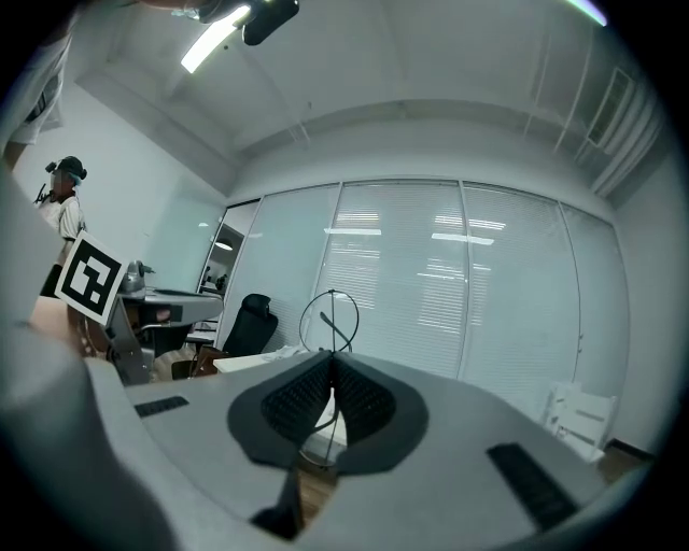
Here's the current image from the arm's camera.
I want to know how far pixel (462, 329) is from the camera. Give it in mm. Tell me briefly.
The depth of pixel (462, 329) is 880 mm.

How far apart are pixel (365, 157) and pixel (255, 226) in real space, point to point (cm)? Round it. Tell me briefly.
The distance from pixel (365, 157) to pixel (255, 226) is 153 cm.

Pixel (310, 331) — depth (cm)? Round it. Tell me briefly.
The estimated depth of pixel (310, 331) from the camera is 121 cm.

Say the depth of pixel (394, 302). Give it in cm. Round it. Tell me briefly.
Along the camera's viewing axis, pixel (394, 302) is 108 cm out.

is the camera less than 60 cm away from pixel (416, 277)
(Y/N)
N

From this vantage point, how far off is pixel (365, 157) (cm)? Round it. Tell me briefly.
Relative to the camera, pixel (365, 157) sits at a depth of 158 cm.

